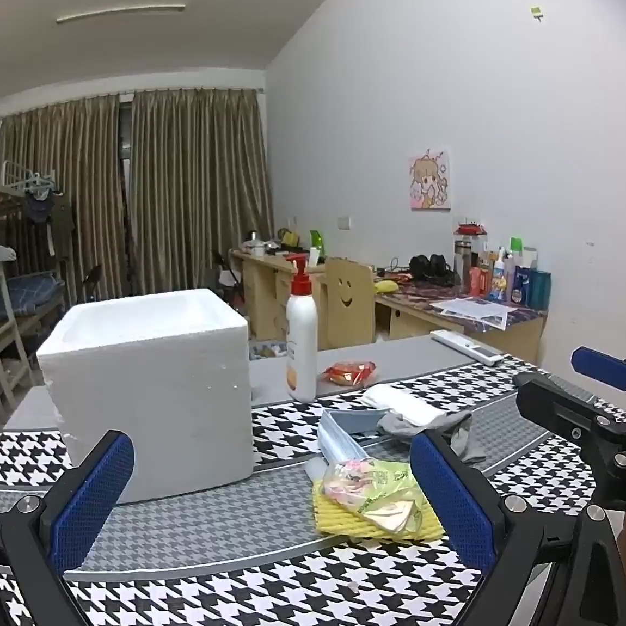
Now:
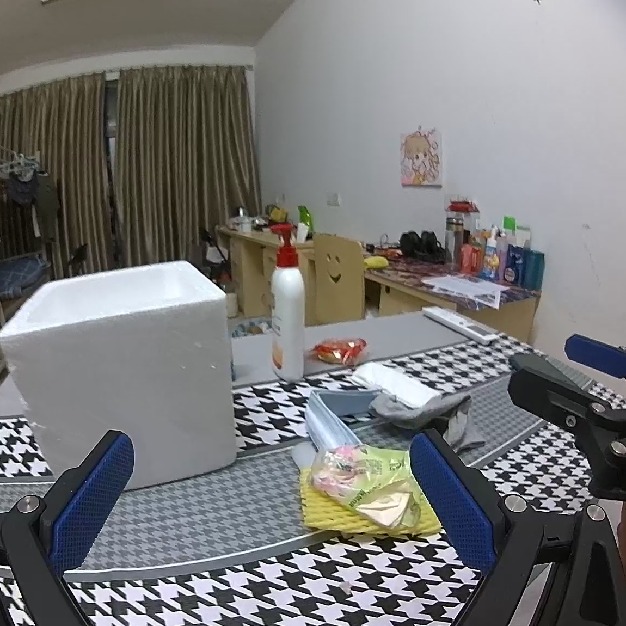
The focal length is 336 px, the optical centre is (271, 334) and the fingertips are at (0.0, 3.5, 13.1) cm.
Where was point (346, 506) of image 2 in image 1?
[355, 512]
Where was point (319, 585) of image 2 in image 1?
[329, 584]
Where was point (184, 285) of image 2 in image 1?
[207, 311]
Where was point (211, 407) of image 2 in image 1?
[231, 424]
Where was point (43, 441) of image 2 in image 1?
[73, 452]
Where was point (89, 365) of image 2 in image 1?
[122, 383]
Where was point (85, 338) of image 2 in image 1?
[118, 359]
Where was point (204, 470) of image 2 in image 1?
[223, 482]
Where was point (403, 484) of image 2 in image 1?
[406, 493]
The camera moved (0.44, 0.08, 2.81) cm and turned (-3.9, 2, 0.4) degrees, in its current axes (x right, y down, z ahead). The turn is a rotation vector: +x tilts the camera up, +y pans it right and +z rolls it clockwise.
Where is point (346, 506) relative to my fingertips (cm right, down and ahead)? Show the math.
In image 1: (355, 512)
Lens distortion: too large to triangulate
Estimated depth: about 21.0 cm
Right of the camera: about 5.3 cm
Down from the camera: about 12.1 cm
Offset = (right, down, depth) - fingertips = (5.3, 12.1, 21.0) - (0.0, 3.5, 13.1) = (5.3, 8.6, 7.9) cm
If I closed now, would that point be between the fingertips? no
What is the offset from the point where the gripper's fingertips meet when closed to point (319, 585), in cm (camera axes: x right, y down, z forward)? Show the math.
In image 1: (329, 584)
Lens distortion: too large to triangulate
Estimated depth: about 17.7 cm
Right of the camera: about 3.2 cm
Down from the camera: about 16.8 cm
Offset = (right, down, depth) - fingertips = (3.2, 16.8, 17.7) - (0.0, 3.5, 13.1) = (3.2, 13.3, 4.6) cm
If I closed now, would that point be between the fingertips? no
